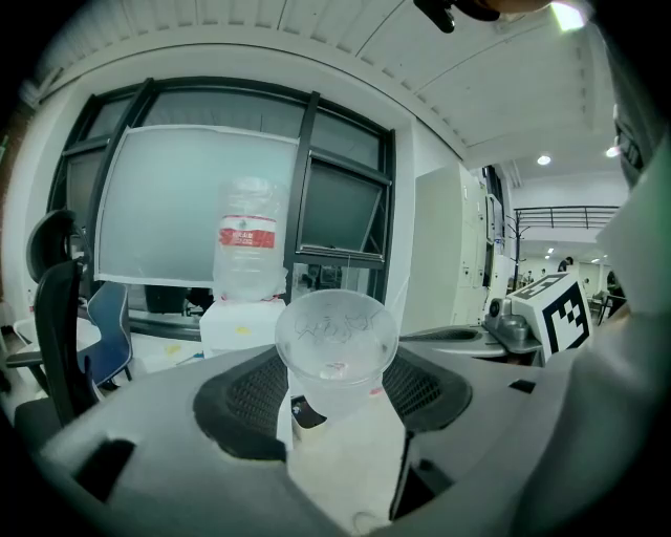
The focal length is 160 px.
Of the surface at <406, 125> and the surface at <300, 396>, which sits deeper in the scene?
surface at <406, 125>
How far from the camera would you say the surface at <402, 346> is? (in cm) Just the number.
8
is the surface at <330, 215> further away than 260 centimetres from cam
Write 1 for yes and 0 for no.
0
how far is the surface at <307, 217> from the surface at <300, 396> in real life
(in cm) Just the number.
132
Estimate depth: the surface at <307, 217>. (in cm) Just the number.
129
